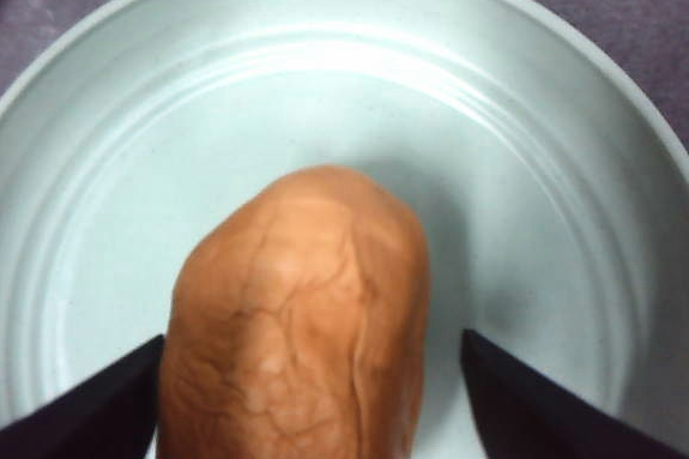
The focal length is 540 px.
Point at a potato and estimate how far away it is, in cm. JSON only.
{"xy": [290, 373], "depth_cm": 8.5}
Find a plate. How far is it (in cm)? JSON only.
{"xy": [259, 64], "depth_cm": 15.6}
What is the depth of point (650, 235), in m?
0.123
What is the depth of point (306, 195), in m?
0.104
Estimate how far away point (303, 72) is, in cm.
15.4
